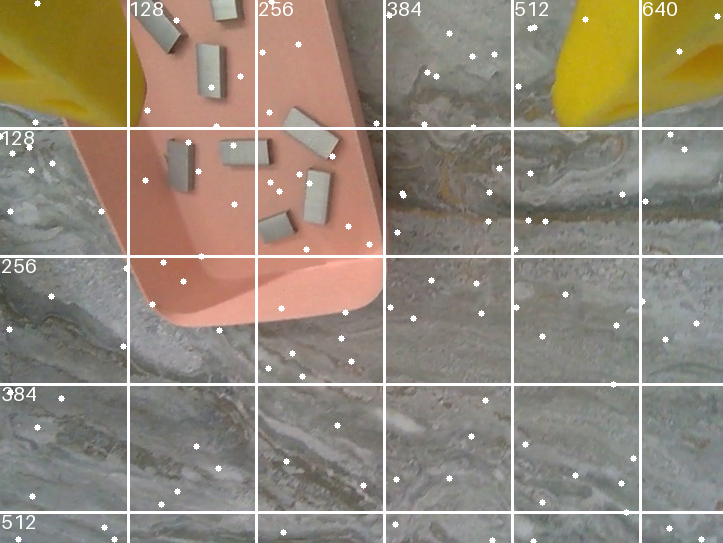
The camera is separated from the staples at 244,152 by 8.7 inches.
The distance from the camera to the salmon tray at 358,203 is 8.8 inches.
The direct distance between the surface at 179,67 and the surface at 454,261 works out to 6.6 inches.
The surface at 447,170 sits 8.2 inches from the camera.
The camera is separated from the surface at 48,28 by 2.6 inches.
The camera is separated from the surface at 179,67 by 8.5 inches.
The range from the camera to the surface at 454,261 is 8.9 inches.
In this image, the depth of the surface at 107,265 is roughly 11.2 inches.
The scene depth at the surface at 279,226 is 9.2 inches.
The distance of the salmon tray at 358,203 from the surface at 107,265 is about 6.9 inches.
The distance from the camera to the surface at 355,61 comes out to 7.8 inches.
